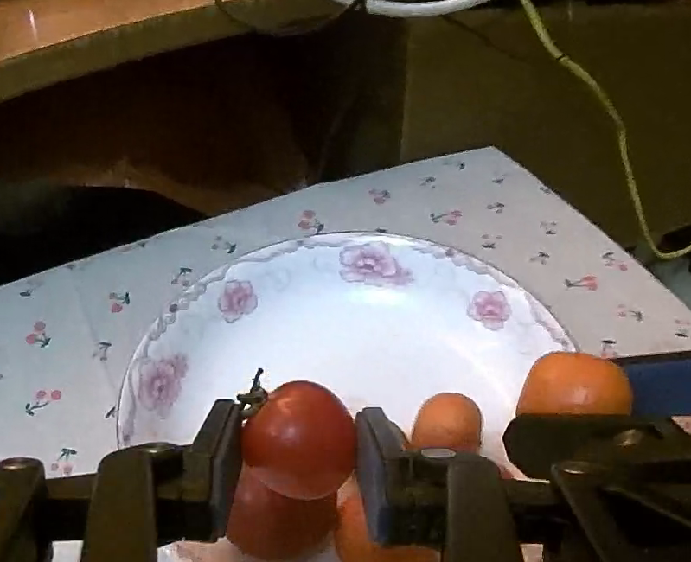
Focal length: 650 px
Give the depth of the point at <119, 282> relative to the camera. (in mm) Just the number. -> 328
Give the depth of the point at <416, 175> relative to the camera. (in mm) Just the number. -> 398
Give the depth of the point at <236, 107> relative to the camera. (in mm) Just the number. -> 460
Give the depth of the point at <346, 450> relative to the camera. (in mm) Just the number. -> 147
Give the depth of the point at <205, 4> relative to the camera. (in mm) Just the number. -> 282
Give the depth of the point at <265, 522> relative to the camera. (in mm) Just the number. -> 196
